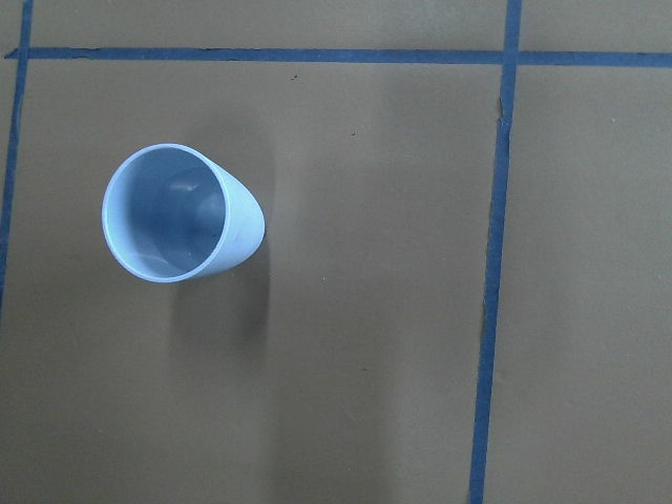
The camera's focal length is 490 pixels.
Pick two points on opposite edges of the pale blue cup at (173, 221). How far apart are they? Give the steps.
Real size ≈ 8.0 cm
Edge pixels: (126, 269), (225, 170)
Size in the image = √((225 − 126)² + (269 − 170)²) = 140 px
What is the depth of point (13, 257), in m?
0.407
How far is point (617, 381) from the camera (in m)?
0.333
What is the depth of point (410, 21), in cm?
36.3
